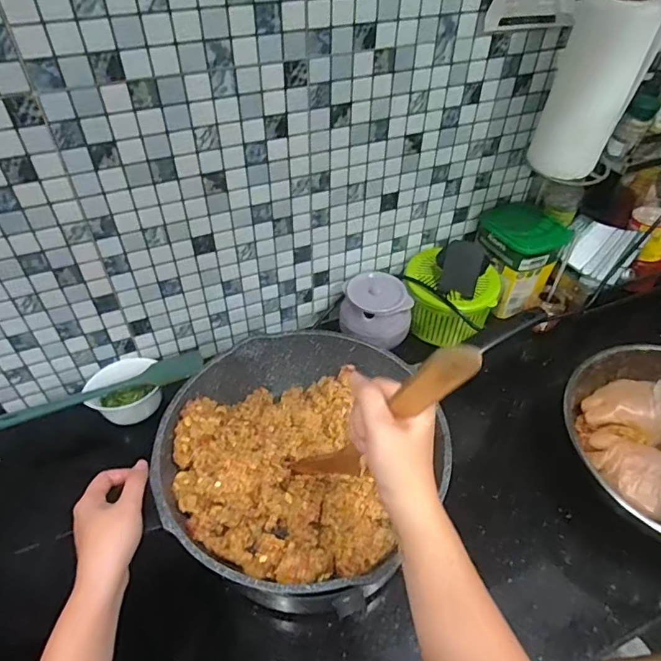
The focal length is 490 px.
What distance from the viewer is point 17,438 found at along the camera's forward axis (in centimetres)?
78.7

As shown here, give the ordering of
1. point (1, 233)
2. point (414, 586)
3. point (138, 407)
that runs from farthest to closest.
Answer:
point (138, 407) → point (1, 233) → point (414, 586)

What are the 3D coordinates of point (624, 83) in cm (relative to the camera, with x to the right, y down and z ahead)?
(36.9, -31.0, 61.5)

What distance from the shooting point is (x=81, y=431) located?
81.8 cm

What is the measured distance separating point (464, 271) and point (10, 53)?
25.37 inches

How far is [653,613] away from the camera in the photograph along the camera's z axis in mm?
574

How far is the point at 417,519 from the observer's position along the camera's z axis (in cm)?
36.0

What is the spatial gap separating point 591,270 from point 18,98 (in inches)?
33.66

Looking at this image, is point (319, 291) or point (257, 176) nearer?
point (257, 176)

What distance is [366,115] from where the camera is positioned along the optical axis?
668mm

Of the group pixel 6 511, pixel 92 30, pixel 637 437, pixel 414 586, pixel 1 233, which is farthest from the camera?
pixel 6 511

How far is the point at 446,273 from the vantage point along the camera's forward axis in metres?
0.811

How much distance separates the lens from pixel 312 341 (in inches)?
26.62

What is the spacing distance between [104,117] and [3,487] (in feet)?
2.039

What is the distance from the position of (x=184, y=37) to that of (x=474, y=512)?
0.677 meters

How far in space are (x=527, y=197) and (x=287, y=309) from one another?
0.486m

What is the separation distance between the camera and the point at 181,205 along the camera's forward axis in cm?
64.8

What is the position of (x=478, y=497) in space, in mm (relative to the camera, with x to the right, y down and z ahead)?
(206, 232, 680)

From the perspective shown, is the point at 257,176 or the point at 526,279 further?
the point at 526,279

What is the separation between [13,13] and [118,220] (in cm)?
23.2

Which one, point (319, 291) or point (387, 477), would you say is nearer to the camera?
point (387, 477)

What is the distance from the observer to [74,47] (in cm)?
48.8

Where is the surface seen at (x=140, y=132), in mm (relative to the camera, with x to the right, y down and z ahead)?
(-219, -229, 566)
